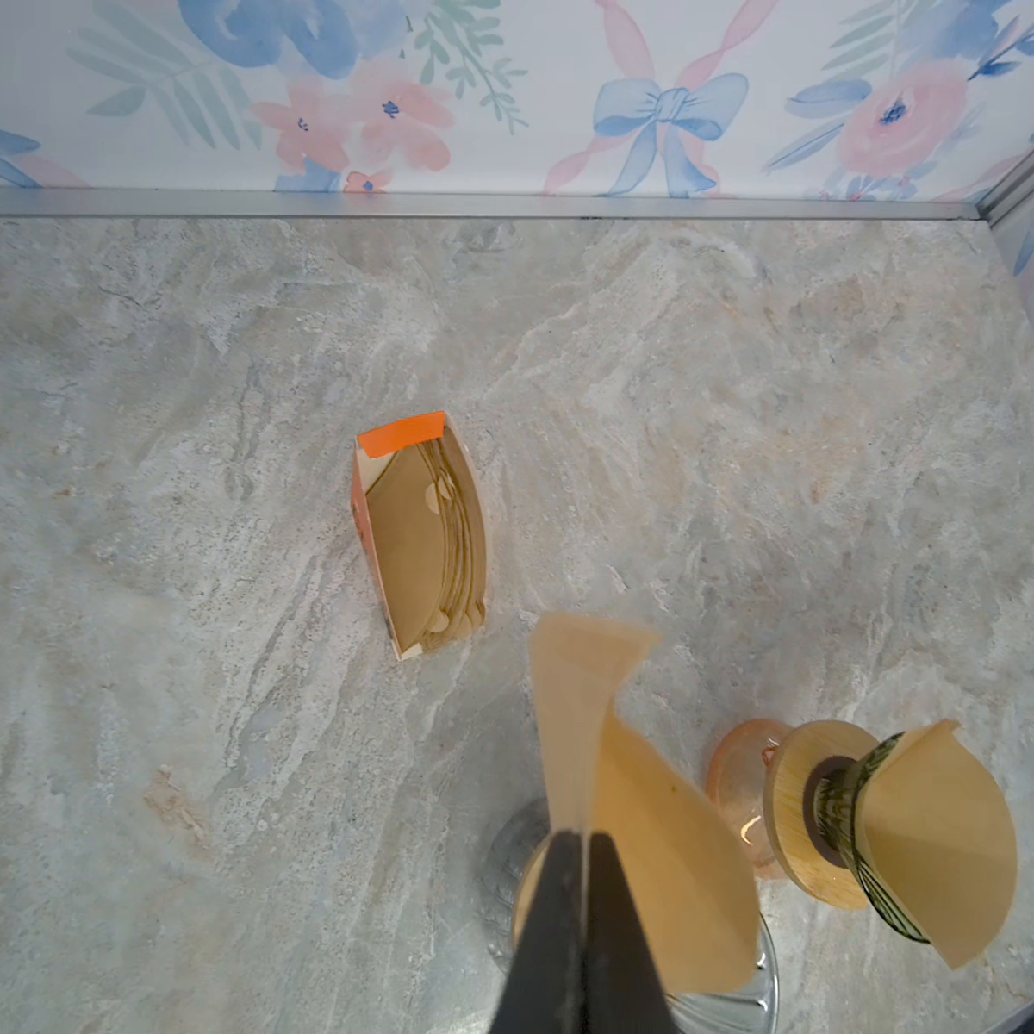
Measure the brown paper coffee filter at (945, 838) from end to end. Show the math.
Actual size ≈ 9.5 cm
Opposite edges: (887, 759), (1004, 918)
Size in the image = √((1004 − 887)² + (918 − 759)²) = 197 px
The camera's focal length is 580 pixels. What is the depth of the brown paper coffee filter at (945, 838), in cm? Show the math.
Distance = focal length × actual size / size in the image = 580 × 9.5 / 197 = 28.0 cm
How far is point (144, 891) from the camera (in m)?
0.335
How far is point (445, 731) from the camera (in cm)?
40.3
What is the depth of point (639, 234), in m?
0.567
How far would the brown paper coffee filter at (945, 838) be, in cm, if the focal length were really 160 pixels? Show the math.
Distance = focal length × actual size / size in the image = 160 × 9.5 / 197 = 7.7 cm
